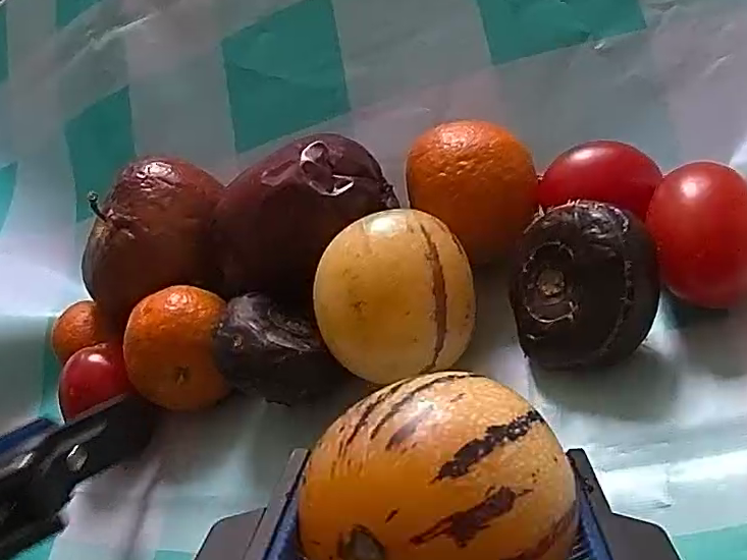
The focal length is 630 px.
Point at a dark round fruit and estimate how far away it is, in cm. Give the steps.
Location: (581, 284)
Opposite edges: (572, 202), (595, 368)
Span in the image = √((595 − 572)² + (368 − 202)²) = 168 px
Actual span ≈ 4.1 cm
Distance = focal length × actual span / span in the image = 630 × 4.1 / 168 = 15.4 cm
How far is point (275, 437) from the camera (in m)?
0.186
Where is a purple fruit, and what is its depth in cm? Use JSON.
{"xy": [303, 208], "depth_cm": 17.8}
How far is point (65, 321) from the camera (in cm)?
22.2
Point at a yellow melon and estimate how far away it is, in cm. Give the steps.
Location: (395, 292)
Opposite edges: (315, 314), (472, 276)
Span in the image = √((472 − 315)² + (314 − 276)²) = 162 px
Actual span ≈ 4.2 cm
Distance = focal length × actual span / span in the image = 630 × 4.2 / 162 = 16.3 cm
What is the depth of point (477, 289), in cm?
19.1
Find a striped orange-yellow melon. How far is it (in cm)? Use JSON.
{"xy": [439, 502], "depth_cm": 8.5}
